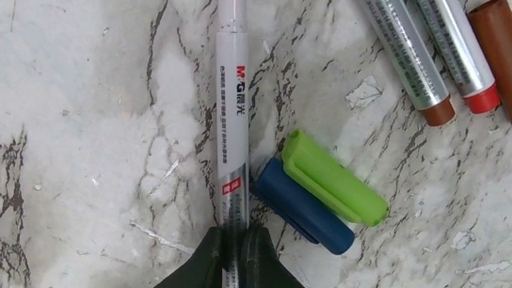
Query: If y counts upward from the bottom of the image, does max(y of the dark cap near (498, 27), y of the green cap near (312, 167)) equal the y of the dark cap near (498, 27)?
Result: yes
Query: Which way, right or left, should the view swing so the shot moves off the green cap near (312, 167) and onto the dark cap near (498, 27)?
Result: right
Query: Always grabbing the leftmost remaining item in view, which of the green cap near (312, 167) or the red-brown cap near (440, 114) gets picked second?
Result: the red-brown cap
Query: To slide the red-brown cap near (440, 114) away from the centre of the photo, which side of it should I push, left or right?
Result: left
Query: Stitching this image onto the left end of a panorama, would the dark cap near (498, 27) sit nearer the stitch line than the far edge?
Result: yes
